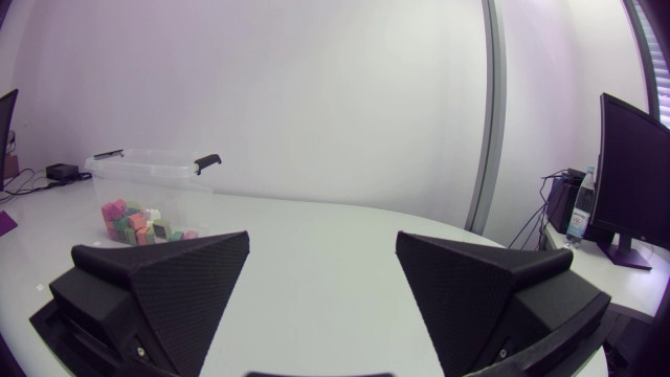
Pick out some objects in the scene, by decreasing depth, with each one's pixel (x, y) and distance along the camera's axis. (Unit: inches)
colored toy block: [140, 235], 14.0 in
colored toy block: [161, 228], 13.9 in
colored toy block: [136, 221], 13.6 in
clear plastic bin: [144, 196], 12.9 in

